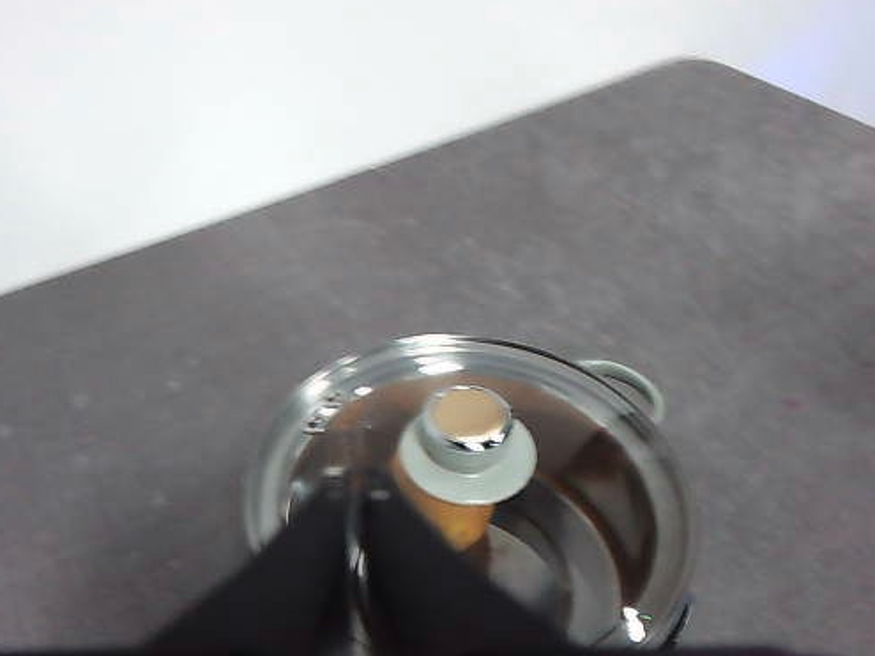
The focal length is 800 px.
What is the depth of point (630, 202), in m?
0.867
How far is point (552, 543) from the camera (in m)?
0.526
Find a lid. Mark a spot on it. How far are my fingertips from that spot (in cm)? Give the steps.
Where the fingertips would meet: pixel (355, 495), depth ≈ 13.3 cm
Lid: pixel (587, 540), depth ≈ 51.0 cm
Ahead = object depth − fingertip depth = 51.0 − 13.3 = 37.7 cm
Right of the fingertips ≈ 14.7 cm
Down from the fingertips ≈ 10.4 cm
Total distance = √(ahead² + right² + down²) = √(37.7² + 14.7² + 10.4²) = 41.8 cm
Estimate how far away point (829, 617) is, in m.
0.511
